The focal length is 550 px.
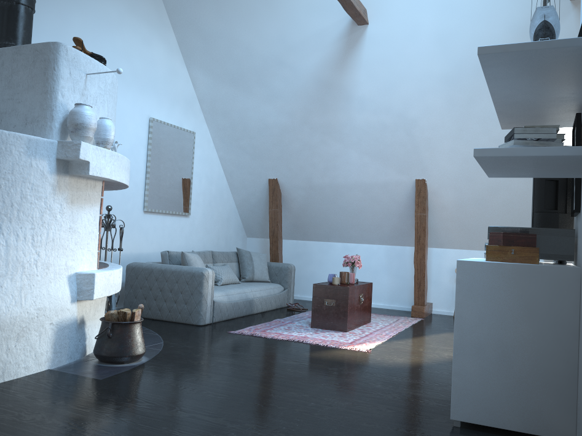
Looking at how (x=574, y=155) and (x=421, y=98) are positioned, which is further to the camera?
(x=421, y=98)

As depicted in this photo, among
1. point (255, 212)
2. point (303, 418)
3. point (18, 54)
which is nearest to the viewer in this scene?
point (303, 418)

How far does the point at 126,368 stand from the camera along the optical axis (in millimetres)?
3927

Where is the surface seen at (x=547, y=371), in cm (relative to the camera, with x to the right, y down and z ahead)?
(133, 80, 284)

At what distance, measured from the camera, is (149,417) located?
9.55ft

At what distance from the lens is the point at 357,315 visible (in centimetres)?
625

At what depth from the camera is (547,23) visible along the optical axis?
251cm

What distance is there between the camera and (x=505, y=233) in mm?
3021

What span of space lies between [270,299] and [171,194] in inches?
76.1

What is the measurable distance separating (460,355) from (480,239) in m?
4.88

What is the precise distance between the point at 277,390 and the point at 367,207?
4.72m

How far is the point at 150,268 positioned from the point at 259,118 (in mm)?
2722

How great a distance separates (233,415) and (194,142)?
5.28 metres

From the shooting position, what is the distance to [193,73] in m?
7.56

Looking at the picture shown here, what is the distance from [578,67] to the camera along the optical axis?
2.43 metres

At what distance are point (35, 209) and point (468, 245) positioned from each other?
231 inches

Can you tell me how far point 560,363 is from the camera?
9.24ft

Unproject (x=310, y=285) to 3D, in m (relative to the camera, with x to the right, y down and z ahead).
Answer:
(0.31, 1.08, 8.73)

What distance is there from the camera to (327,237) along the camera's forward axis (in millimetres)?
8600

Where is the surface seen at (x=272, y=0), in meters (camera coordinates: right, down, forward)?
(-0.22, -2.60, 6.49)

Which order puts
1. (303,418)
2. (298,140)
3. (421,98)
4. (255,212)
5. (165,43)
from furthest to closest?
(255,212)
(298,140)
(165,43)
(421,98)
(303,418)

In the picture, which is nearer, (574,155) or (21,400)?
(574,155)

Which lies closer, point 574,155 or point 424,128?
point 574,155
